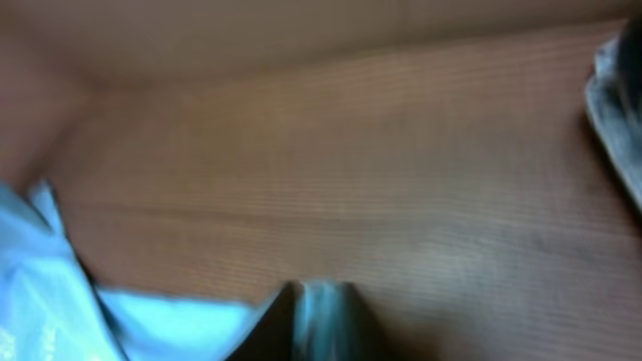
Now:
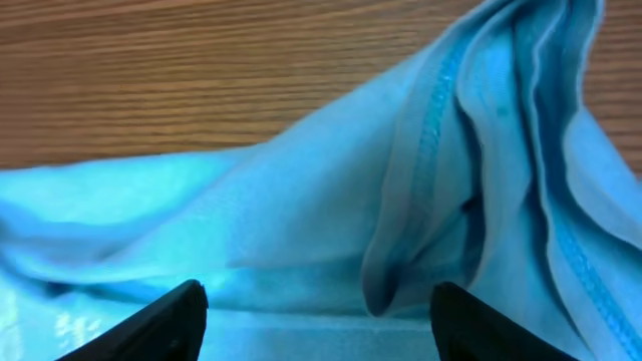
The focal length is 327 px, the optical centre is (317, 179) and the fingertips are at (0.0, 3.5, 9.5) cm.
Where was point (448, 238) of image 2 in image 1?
out of view
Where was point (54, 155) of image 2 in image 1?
[175, 288]
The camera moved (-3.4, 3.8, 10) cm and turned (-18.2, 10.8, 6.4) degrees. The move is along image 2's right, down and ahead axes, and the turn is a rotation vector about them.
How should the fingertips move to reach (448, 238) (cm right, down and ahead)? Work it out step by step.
Match in image 1: out of view, so can't triangulate
Estimated depth ≈ 11.4 cm
Right of the camera = (x - centre x) * depth / focal length = (448 - 317) * 11.4 / 327 = 4.6 cm
Down from the camera = (y - centre y) * depth / focal length = (238 - 179) * 11.4 / 327 = 2.1 cm
Offset = (right, down, depth) - fingertips = (4.6, 2.1, 11.4) - (0.0, 3.5, 9.5) = (4.6, -1.4, 1.9) cm
Between the fingers? no
